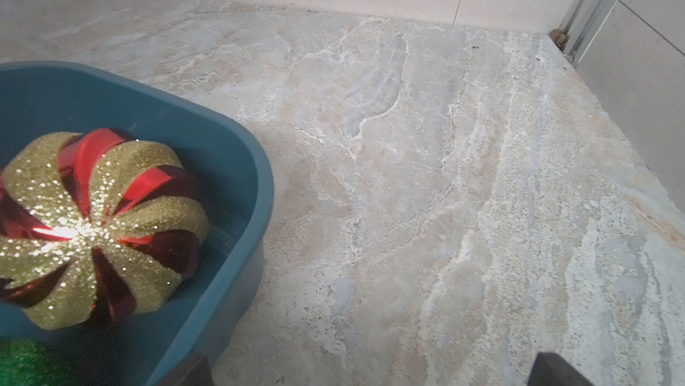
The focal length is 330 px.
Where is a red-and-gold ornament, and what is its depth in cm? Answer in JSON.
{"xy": [88, 230], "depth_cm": 11.4}
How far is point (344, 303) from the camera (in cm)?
17.6
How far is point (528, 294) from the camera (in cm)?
19.2
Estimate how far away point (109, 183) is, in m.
0.121
